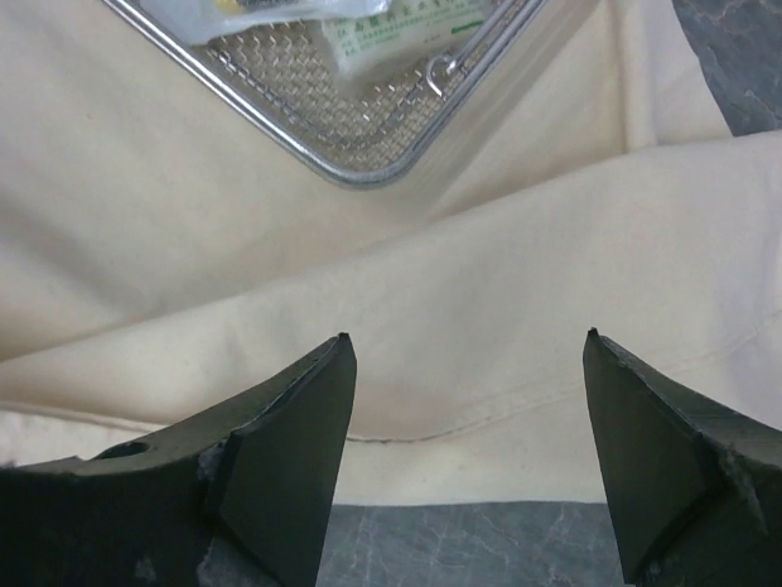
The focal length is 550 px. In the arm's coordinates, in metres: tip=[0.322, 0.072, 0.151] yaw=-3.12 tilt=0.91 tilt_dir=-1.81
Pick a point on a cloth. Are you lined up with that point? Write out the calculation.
Cloth: at (548, 259)
Going straight down, the gripper lands at: (383, 313)
Offset right in the picture ~ 0.085 m
Offset up in the picture ~ 0.029 m
Picture right, in the arm's axes = (cos(yaw), sin(yaw)) = (cos(-3.12), sin(-3.12)) = (-1.000, -0.022)
Picture up, in the arm's axes = (-sin(yaw), cos(yaw)) = (0.022, -1.000)
Move = offset right * picture right + offset up * picture up = 0.085 * (-1.000, -0.022) + 0.029 * (0.022, -1.000) = (-0.084, -0.031) m
Target = tip + move = (0.322, 0.072) + (-0.084, -0.031) = (0.238, 0.041) m
Distance to move = sqrt((-0.084)**2 + (-0.031)**2) = 0.090 m
Lined up (within 0.02 m)? 0.090 >= 0.02, so no
